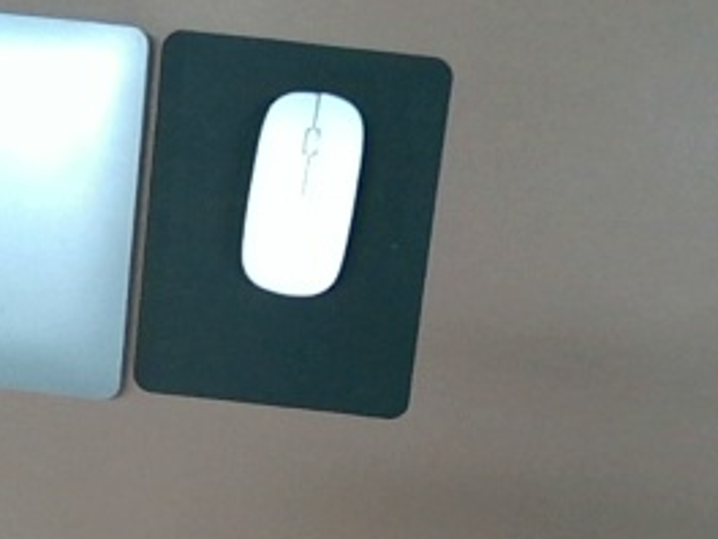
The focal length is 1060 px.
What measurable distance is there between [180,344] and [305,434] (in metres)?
0.092

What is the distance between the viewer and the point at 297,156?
1.973 ft

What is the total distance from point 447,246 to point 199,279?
145mm

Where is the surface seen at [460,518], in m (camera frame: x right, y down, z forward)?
(0.061, 0.152, 0.638)

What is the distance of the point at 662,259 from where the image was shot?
2.072 feet

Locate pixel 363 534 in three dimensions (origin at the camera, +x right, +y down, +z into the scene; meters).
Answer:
(0.002, 0.162, 0.635)

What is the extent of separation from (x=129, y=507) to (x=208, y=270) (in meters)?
0.153

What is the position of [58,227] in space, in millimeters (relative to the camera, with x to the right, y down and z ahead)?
(-173, -24, 600)

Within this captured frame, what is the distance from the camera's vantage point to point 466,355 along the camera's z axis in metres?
0.629

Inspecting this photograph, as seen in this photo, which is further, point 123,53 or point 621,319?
point 621,319

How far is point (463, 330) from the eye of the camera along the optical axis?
628 millimetres

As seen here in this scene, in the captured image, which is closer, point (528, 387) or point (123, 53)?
point (123, 53)

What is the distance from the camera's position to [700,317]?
0.636 m

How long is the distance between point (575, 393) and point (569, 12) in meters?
0.217

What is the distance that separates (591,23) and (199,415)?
31.5 cm

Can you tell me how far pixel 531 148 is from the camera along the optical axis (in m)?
0.620

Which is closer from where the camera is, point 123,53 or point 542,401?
point 123,53

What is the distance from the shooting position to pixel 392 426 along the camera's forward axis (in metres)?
0.630

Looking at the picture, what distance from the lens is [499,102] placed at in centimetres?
61.7

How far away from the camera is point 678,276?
24.92 inches

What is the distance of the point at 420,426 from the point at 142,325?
0.175 m
